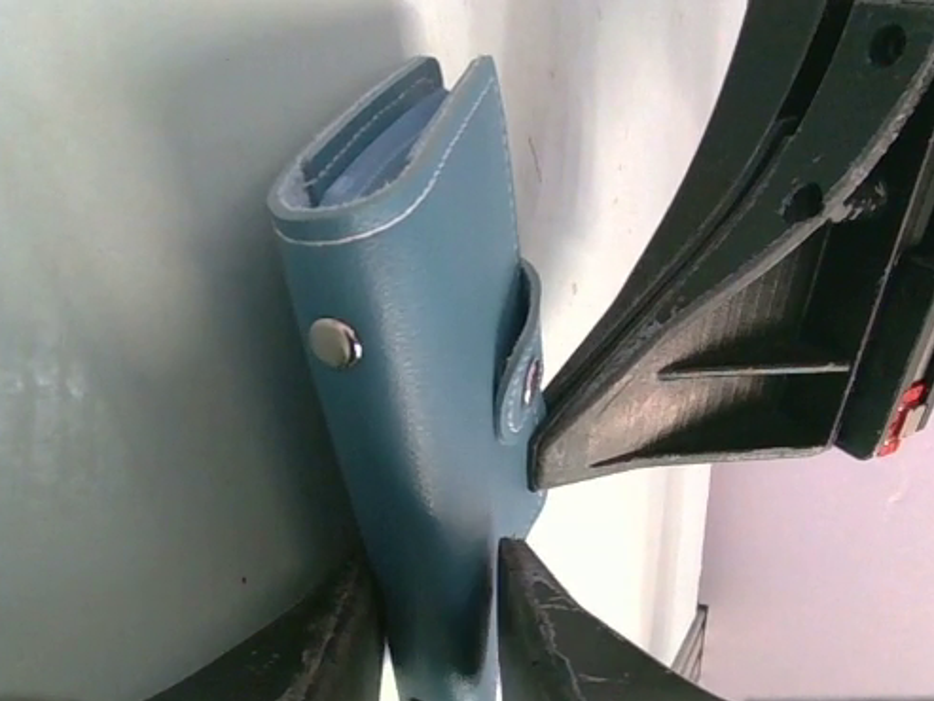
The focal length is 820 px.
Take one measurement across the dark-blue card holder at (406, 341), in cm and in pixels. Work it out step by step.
True span ≈ 10.1 cm
Edges: (372, 90), (494, 688)
Apparent span = √((494 - 372)² + (688 - 90)²) = 610 px
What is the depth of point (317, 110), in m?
0.124
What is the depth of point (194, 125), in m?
0.101
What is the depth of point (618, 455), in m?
0.193
